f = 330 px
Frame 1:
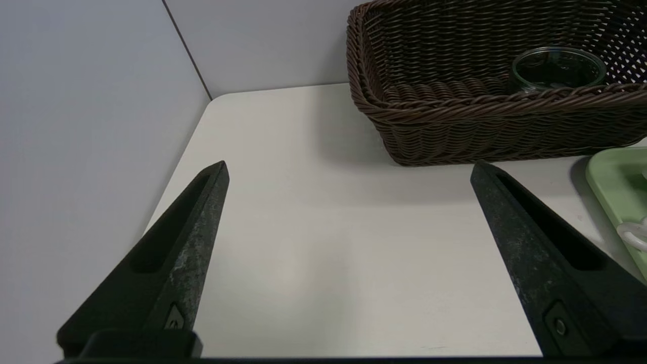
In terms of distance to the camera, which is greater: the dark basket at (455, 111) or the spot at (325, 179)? My answer is the spot at (325, 179).
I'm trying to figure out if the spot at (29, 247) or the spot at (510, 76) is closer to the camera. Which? The spot at (29, 247) is nearer.
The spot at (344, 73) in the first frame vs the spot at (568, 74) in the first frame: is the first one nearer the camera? Nope
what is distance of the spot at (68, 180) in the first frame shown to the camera Its depth is about 26.3 cm.
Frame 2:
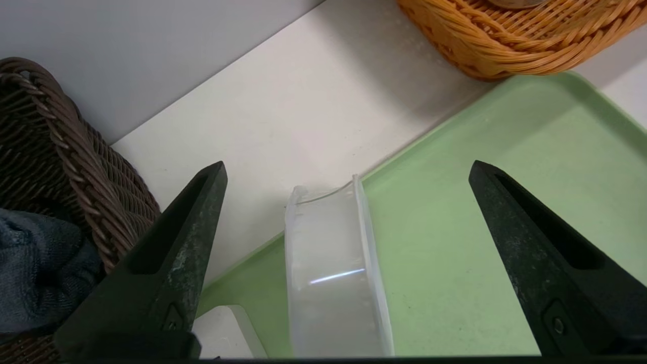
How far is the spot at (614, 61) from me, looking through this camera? Estimated at 24.0 cm.
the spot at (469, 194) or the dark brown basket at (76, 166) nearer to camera The dark brown basket at (76, 166) is the nearer one.
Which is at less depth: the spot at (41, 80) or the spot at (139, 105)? The spot at (41, 80), I think.
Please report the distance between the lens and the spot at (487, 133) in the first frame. The spot at (487, 133) in the first frame sits about 27.6 cm away.
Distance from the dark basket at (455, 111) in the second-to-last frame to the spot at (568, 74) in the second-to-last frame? 19.2 cm or so.
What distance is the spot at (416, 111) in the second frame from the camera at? I'd say 26.0 cm.
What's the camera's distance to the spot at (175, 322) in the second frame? That's 7.6 cm.
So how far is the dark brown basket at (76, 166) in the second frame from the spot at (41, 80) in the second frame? Somewhere around 7.1 cm.
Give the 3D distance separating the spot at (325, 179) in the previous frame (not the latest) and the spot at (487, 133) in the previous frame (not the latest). About 15.7 cm apart.
